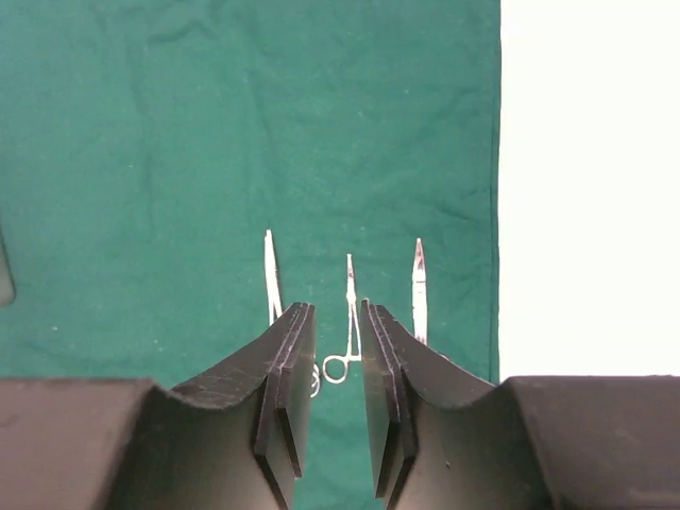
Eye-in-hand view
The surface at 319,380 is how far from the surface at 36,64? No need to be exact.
About 0.40 m
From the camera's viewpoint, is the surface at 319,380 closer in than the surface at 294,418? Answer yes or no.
No
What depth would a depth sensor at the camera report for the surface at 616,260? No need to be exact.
About 0.34 m
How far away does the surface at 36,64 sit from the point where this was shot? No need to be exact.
About 0.38 m
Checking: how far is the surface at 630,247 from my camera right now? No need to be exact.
About 0.33 m
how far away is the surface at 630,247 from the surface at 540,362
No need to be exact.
About 0.12 m
